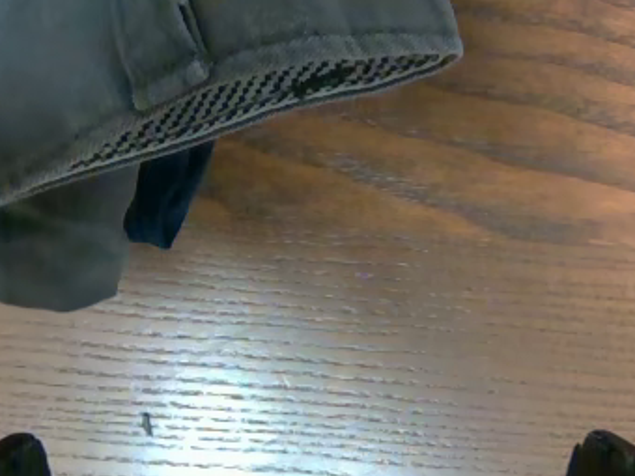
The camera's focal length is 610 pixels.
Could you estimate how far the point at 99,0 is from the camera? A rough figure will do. 8 cm
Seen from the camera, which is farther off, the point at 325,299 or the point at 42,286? the point at 325,299
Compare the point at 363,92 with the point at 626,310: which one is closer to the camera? the point at 363,92
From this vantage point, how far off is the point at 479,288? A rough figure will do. 18 cm
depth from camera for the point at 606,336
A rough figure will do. 18 cm
